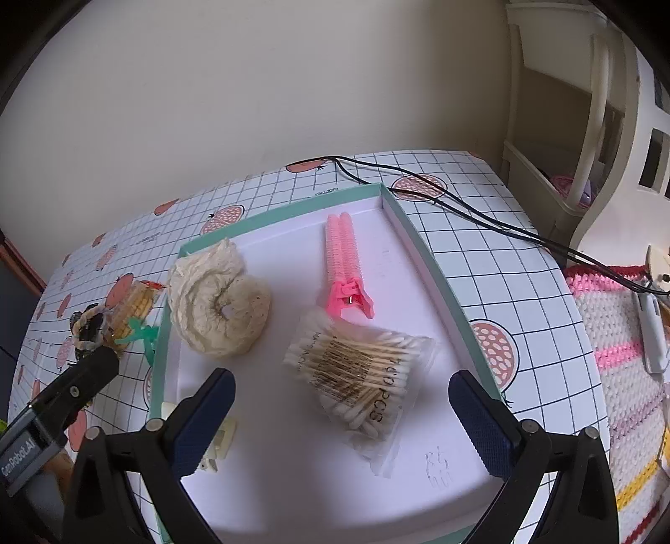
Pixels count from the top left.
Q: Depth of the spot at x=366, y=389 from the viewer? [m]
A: Maybe 0.132 meters.
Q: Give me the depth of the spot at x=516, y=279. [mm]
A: I'd estimate 189 millimeters.
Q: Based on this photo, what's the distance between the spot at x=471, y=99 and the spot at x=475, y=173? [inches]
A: Roughly 6.4 inches in a straight line.
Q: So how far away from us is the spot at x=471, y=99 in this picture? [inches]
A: The camera is 11.6 inches from the spot at x=471, y=99.
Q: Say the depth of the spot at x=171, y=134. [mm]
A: Maybe 331 millimeters.
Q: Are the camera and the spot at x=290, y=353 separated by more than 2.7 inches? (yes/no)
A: Yes
